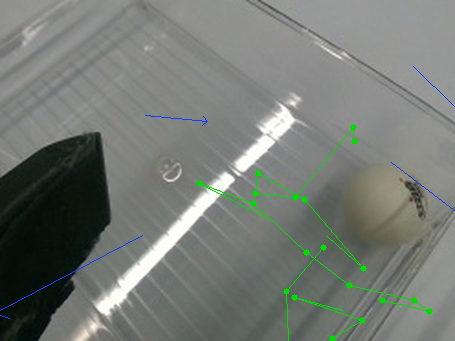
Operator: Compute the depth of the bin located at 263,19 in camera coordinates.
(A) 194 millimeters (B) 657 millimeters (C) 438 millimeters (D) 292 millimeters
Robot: D
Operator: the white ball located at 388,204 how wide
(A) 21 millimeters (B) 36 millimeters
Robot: B
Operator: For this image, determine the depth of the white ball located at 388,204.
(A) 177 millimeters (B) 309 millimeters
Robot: A
